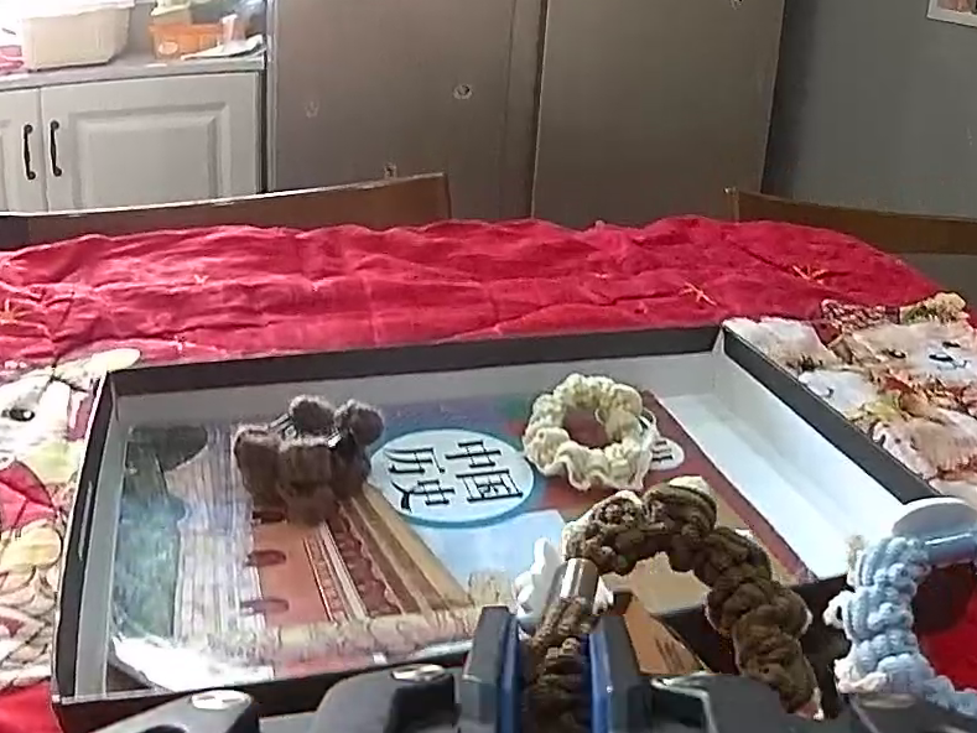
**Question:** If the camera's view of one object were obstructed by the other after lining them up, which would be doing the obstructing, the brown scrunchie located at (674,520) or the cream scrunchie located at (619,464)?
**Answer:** The brown scrunchie.

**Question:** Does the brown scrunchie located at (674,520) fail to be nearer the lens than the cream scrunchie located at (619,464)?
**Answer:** No.

